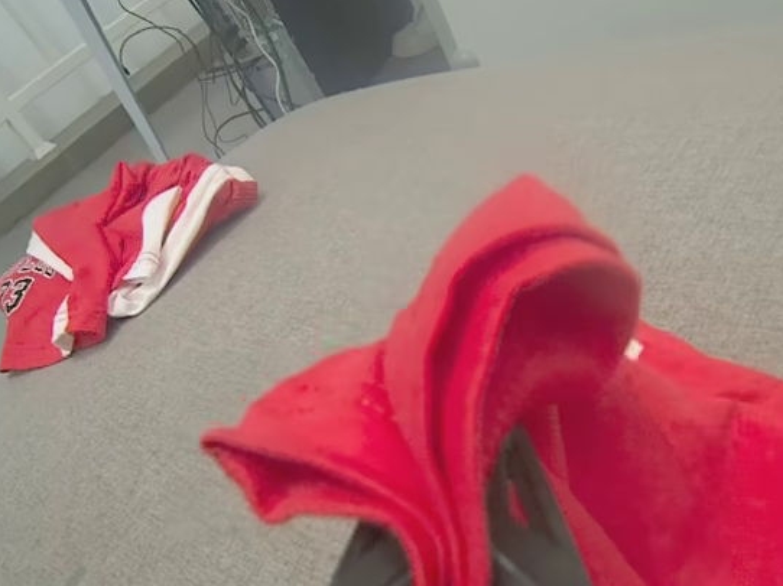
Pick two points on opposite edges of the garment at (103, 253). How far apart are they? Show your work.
Real size ≈ 17.7 cm
Edges: (8, 324), (221, 166)
Apparent size = √((221 − 8)² + (324 − 166)²) = 265 px
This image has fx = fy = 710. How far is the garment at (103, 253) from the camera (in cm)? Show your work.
Distance from the camera = focal length × real size ÷ apparent size = 710 × 17.7 ÷ 265 = 47.4 cm
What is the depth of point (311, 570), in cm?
23.7
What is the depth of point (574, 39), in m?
0.791
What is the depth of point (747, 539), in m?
0.153
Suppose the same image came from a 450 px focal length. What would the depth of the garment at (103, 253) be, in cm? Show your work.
Distance from the camera = focal length × real size ÷ apparent size = 450 × 17.7 ÷ 265 = 30.1 cm
